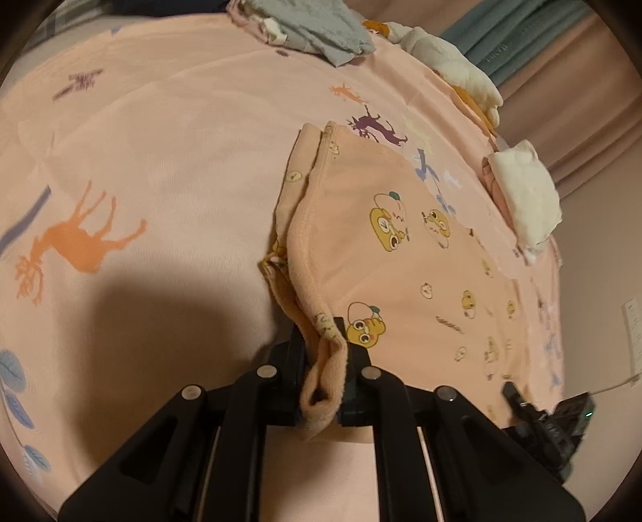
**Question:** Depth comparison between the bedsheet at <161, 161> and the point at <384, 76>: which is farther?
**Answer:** point at <384, 76>

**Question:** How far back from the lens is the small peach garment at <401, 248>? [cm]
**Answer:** 15.9

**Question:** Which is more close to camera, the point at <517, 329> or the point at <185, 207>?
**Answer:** point at <185, 207>

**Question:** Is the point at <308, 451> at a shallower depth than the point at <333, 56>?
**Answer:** yes

